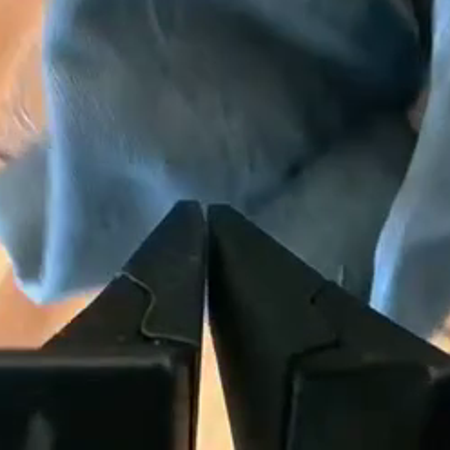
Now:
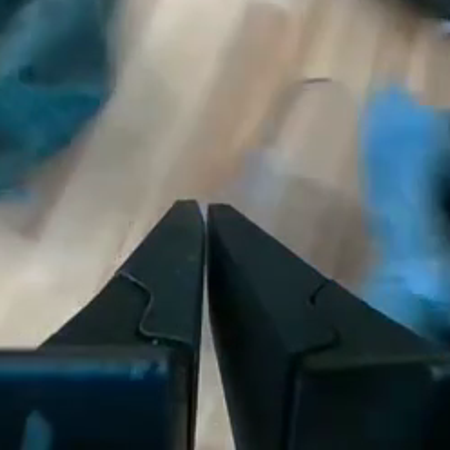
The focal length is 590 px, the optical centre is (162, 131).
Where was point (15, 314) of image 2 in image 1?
out of view
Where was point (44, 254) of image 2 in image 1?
out of view
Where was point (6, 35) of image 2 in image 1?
out of view
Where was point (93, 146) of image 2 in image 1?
out of view
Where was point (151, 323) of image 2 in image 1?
on the gripper
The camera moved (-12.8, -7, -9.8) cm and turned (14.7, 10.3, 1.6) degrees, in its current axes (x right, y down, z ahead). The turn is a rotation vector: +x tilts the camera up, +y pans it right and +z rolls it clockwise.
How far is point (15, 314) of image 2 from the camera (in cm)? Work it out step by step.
Same point in image 1: out of view, so can't triangulate
Estimated depth ≈ 33.2 cm
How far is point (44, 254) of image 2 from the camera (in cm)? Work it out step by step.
Same point in image 1: out of view, so can't triangulate
Estimated depth ≈ 34.7 cm
